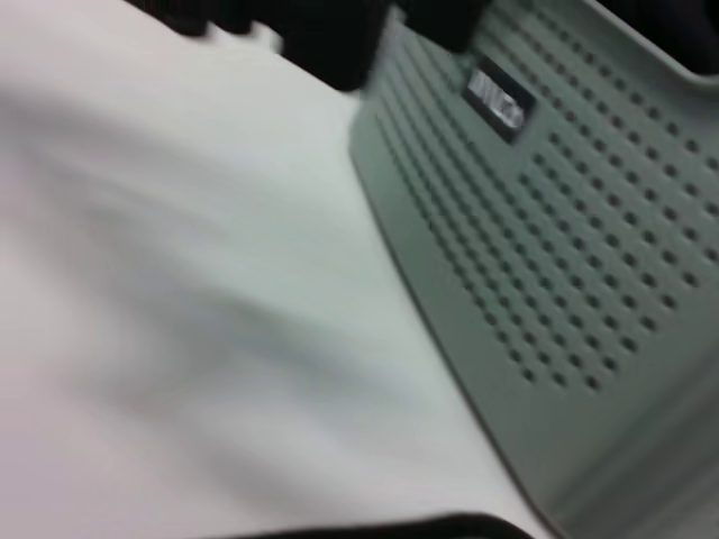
Please report the distance between the lens and the spot at (x=348, y=514). I need it in mm.

Looks like 224 millimeters.

i need the depth for the spot at (x=561, y=220)
I need it in mm.

Depth: 268 millimeters.

Tell me the distance from the camera to the spot at (x=483, y=81). I need it in mm.

About 321 millimeters.

nearer the camera? the spot at (x=603, y=254) or the spot at (x=5, y=327)

It's the spot at (x=5, y=327).

Please determine how far apart the spot at (x=483, y=81) and the spot at (x=425, y=163) are. I need it in mm.

I get 53 millimeters.

Could you check which is nearer to the camera, the spot at (x=267, y=395) or the spot at (x=425, y=163)?

the spot at (x=267, y=395)

